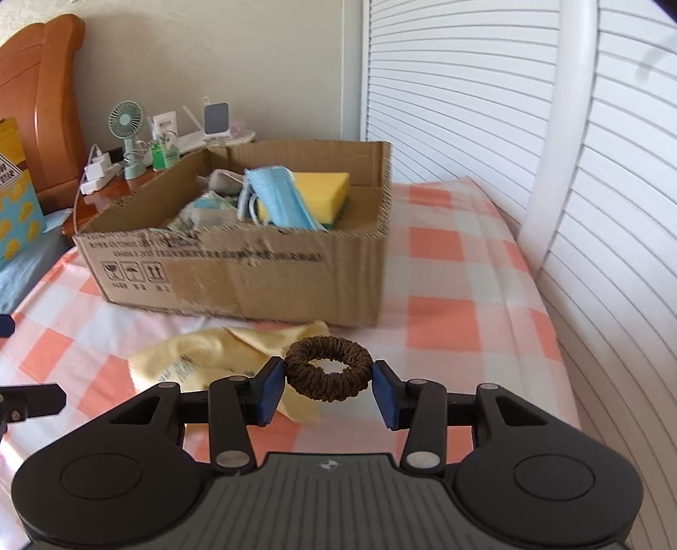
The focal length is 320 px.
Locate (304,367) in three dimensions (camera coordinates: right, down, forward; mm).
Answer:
(-14, 38, 129)

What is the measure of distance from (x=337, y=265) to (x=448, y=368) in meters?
0.099

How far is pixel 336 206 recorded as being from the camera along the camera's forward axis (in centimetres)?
29.7

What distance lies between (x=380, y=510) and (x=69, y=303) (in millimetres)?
352

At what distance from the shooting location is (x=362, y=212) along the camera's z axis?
13.47 inches

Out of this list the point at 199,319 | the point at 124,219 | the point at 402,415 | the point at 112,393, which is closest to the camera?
the point at 402,415

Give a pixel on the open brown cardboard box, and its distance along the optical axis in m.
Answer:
(253,276), 0.201 m

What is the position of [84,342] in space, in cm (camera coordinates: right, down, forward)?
(-22.0, 5.5, 21.1)

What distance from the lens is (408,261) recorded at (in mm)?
292

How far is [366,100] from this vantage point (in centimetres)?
87.2

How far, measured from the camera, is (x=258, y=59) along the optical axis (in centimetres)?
77.8

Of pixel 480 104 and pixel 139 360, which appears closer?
pixel 139 360

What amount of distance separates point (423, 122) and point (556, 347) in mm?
531

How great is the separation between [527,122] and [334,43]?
73.1 cm

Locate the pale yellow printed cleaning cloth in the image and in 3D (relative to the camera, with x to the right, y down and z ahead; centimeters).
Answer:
(197,356), at (-8.7, 5.0, 18.2)

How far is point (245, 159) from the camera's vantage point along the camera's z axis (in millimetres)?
400

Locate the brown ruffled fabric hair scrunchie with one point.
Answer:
(327, 369)

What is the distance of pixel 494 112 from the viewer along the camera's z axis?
386 mm

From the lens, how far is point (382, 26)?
64.7 cm

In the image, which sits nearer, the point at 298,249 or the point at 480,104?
the point at 298,249
